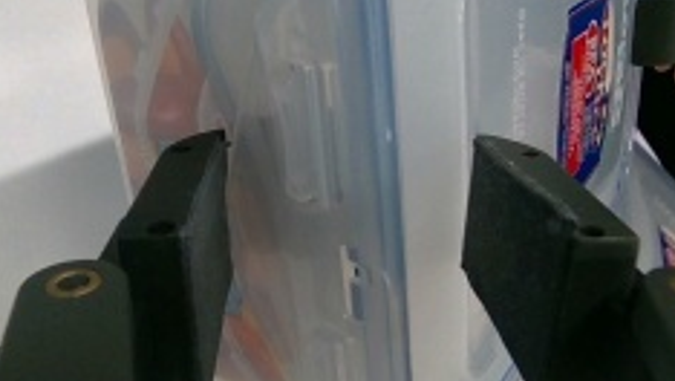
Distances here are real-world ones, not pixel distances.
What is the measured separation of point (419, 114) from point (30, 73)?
122 mm

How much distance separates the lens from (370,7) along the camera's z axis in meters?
0.093

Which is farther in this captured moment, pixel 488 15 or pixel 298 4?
pixel 488 15

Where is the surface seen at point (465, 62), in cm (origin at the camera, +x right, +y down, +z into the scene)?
(2.7, -2.7, 13.2)

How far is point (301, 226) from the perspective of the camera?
114 mm

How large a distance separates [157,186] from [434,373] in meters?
0.071

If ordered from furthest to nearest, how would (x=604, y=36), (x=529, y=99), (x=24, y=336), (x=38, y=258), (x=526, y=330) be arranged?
(x=604, y=36) → (x=529, y=99) → (x=38, y=258) → (x=526, y=330) → (x=24, y=336)

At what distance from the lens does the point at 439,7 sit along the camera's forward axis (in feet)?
0.375

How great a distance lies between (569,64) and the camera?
19.9 centimetres

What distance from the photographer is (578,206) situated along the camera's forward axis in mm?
87

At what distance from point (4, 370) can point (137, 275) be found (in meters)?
0.023

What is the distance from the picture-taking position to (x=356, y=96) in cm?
9.7

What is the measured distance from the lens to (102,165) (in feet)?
0.577

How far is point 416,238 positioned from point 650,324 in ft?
0.149

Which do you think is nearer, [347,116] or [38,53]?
[347,116]

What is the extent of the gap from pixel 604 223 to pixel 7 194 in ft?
0.455

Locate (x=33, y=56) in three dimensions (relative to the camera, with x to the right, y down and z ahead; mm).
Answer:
(-88, -39, 176)

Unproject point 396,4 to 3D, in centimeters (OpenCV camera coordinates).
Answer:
(0.9, -2.9, 9.9)

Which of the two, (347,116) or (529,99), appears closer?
(347,116)

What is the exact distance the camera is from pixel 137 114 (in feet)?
0.493

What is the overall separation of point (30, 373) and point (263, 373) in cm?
8.9

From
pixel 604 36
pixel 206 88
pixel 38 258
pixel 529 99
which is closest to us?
pixel 206 88

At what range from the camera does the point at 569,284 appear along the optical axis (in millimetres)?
82
